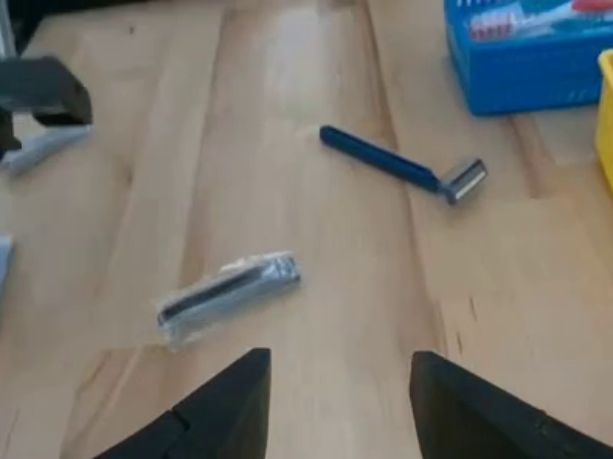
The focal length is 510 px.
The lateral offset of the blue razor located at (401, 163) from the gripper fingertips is 50 millimetres to the right.
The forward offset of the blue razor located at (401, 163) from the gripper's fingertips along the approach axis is 223 millimetres.
